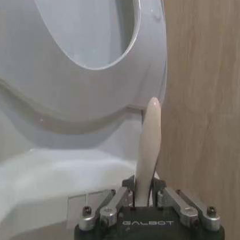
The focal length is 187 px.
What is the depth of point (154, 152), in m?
0.195
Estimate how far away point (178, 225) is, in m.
0.119
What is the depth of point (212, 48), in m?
0.668
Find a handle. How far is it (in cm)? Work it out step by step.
Pixel: (149, 143)
Edges: (138, 150), (159, 153)
Span in pixels = sqrt((159 - 138)^2 + (153 - 150)^2) = 21 px
Physical span: about 2.1 cm
Depth = focal length * physical span / span in pixels = 187 * 2.1 / 21 = 18.7 cm
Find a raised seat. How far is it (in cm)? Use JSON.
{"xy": [66, 96], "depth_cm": 28.4}
